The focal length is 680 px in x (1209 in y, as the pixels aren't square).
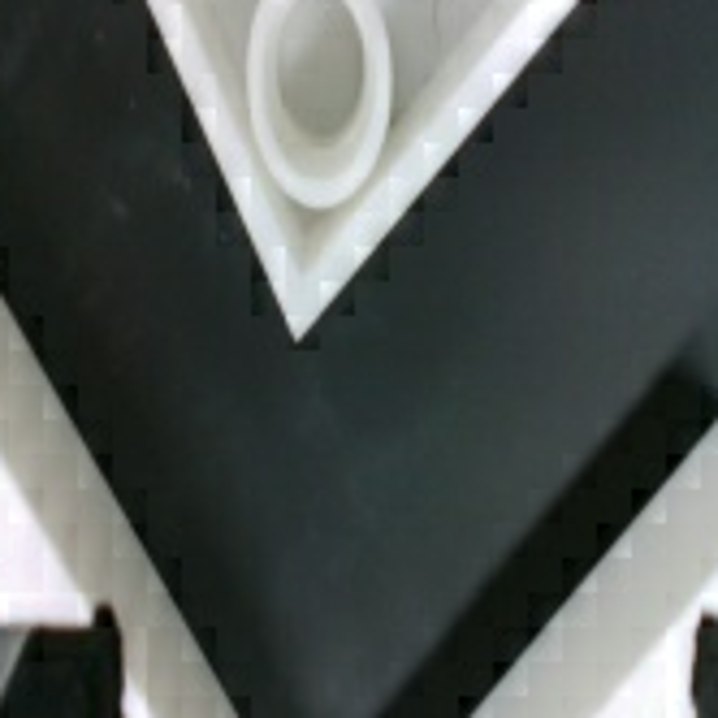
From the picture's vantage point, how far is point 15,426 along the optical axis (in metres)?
0.180

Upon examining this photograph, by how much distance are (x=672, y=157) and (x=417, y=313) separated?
74 mm

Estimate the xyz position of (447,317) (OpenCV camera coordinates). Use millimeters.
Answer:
(25, -7, 194)

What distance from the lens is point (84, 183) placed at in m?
0.183

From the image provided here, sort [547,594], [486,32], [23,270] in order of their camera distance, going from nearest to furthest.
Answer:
[486,32], [23,270], [547,594]

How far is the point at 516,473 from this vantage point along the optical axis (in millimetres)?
204

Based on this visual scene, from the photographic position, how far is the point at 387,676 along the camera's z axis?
214mm

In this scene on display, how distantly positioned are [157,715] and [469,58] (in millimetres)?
126

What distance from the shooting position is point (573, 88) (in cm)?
18.3

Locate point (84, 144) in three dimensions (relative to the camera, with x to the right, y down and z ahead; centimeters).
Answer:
(-7.3, -3.2, 18.1)

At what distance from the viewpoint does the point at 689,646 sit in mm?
186

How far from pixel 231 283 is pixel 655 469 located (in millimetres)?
128

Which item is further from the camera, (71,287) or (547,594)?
(547,594)

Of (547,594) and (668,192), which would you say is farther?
(547,594)

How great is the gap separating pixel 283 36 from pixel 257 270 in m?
0.037

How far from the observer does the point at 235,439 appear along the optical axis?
0.198 m

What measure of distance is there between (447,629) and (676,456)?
74 mm

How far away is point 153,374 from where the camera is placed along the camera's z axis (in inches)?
7.62

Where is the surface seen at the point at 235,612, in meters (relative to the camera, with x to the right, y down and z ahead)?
(-0.037, 0.043, 0.208)

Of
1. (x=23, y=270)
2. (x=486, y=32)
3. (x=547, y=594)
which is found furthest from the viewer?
(x=547, y=594)

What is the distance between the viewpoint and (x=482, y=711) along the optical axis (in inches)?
8.38
